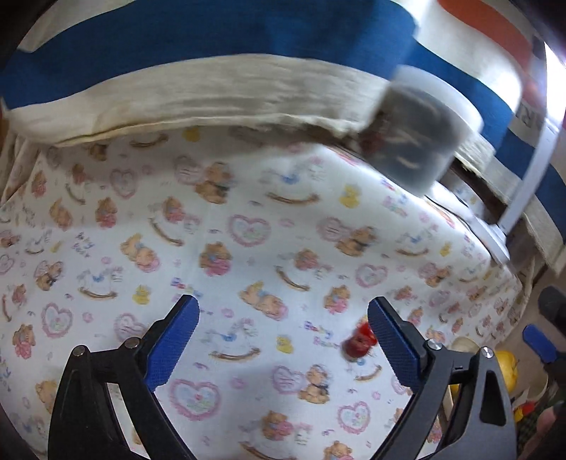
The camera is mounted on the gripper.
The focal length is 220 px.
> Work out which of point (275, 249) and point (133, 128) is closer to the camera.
point (133, 128)
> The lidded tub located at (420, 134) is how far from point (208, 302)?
around 23.8 centimetres
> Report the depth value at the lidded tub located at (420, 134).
around 14.4 centimetres
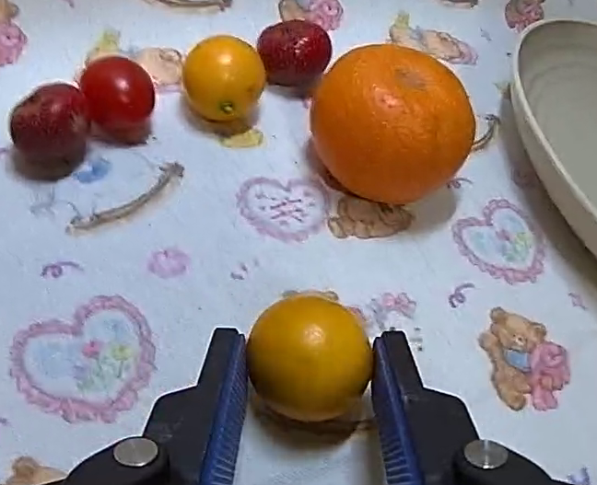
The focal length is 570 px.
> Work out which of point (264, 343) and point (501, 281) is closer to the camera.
point (264, 343)
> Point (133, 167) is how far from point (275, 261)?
around 5.3 centimetres
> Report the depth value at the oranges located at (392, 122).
around 15.3 centimetres
